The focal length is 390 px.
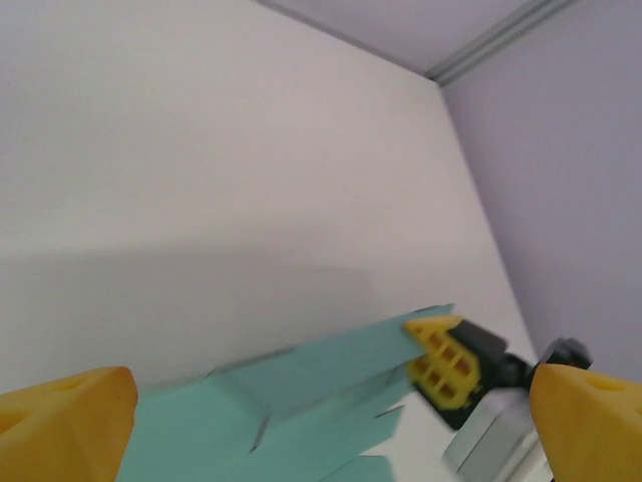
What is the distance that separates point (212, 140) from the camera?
0.342m

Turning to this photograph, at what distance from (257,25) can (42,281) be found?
0.350 metres

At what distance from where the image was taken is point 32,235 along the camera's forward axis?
0.748ft

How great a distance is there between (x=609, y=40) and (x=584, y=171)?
0.197m

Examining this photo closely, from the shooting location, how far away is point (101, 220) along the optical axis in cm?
25.7

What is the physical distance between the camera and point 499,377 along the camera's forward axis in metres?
0.205

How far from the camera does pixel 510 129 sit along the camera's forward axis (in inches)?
27.72

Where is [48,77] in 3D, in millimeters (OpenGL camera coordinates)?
(-182, 110, -262)

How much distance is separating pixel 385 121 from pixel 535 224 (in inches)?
13.27

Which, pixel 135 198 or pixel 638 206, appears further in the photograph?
pixel 638 206

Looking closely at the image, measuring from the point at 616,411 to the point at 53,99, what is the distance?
1.060 feet

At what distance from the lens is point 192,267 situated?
29.2cm

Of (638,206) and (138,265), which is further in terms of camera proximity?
(638,206)

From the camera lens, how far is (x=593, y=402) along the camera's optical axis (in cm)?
7.1

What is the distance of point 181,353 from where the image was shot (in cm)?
26.6

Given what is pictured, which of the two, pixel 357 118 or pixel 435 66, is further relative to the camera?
pixel 435 66

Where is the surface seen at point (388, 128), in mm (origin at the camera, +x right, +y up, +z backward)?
(103, 165, -574)
